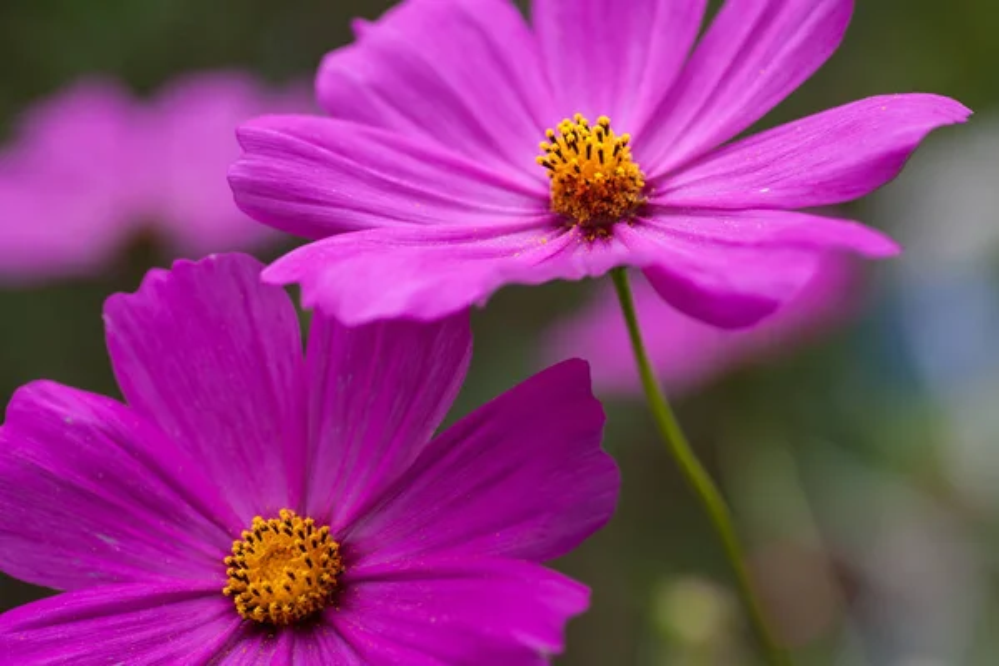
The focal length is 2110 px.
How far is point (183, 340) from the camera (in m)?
0.210
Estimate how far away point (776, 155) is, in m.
0.213
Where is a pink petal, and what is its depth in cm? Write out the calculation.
Pixel: (433, 268)
Endpoints: (267, 278), (626, 252)
Span in pixels = sqrt((626 - 267)**2 + (278 - 252)**2) = 360 px
Physical span ~ 3.3 cm
Depth = focal length * physical span / span in pixels = 2110 * 3.3 / 360 = 19.3 cm
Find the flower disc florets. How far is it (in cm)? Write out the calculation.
Pixel: (591, 173)
Endpoints: (566, 119), (615, 222)
Span in pixels = sqrt((615 - 566)**2 + (222 - 119)**2) = 114 px
Physical span ~ 1.2 cm
Depth = focal length * physical span / span in pixels = 2110 * 1.2 / 114 = 22.2 cm
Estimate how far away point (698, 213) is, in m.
0.216
